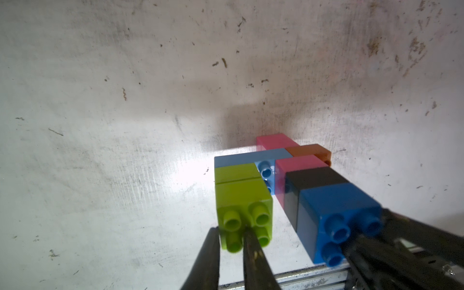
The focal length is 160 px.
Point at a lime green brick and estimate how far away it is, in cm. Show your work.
Position in the image: (243, 171)
Endpoints: (214, 176), (257, 170)
Apparent span = sqrt((257 - 214)^2 + (176 - 170)^2) = 43 px
True span: about 3.1 cm
Distance from the camera = focal length * true span / apparent span = 160 * 3.1 / 43 = 11.5 cm
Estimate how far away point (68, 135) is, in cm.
15.5
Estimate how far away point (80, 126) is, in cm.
15.4
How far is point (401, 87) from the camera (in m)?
0.182
